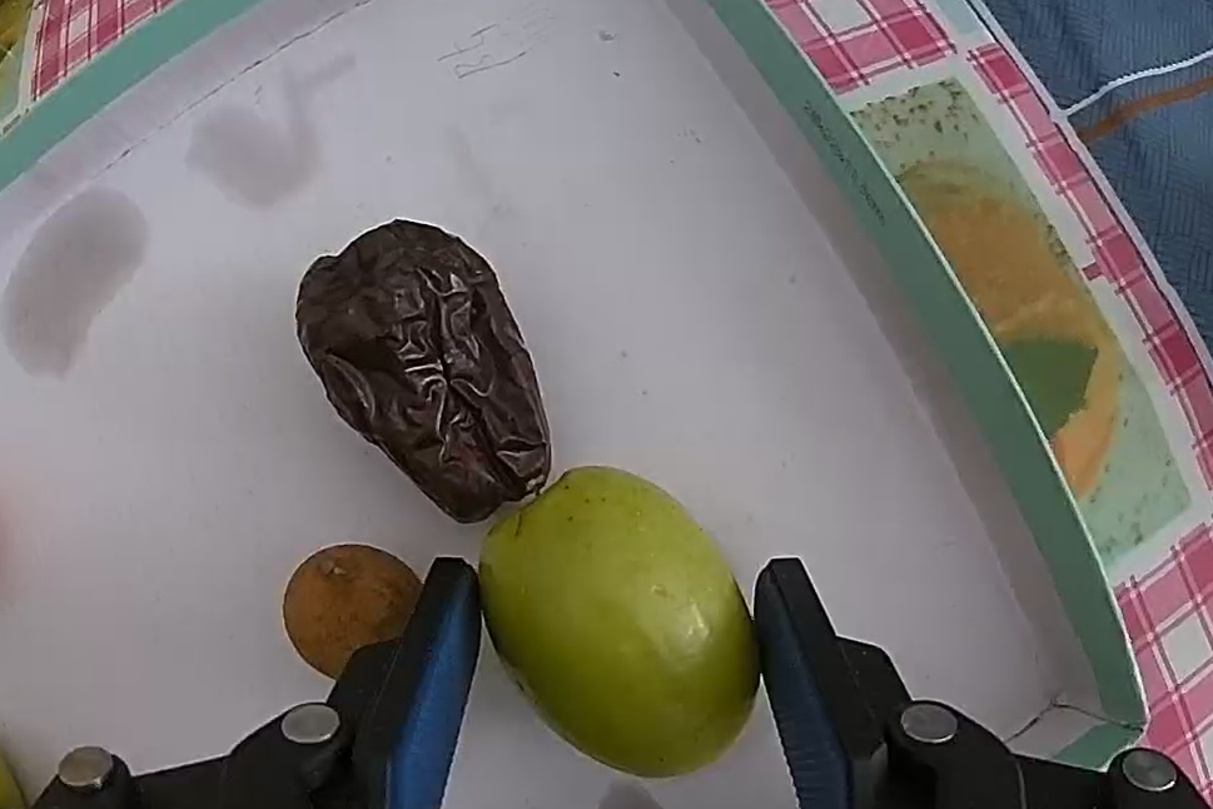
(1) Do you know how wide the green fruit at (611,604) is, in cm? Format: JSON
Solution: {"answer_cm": 3.6}
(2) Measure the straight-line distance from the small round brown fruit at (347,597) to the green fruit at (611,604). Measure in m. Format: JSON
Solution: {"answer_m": 0.049}
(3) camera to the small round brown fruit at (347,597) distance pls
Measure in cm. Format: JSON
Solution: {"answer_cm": 12.2}
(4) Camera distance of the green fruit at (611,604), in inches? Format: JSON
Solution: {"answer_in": 4.1}
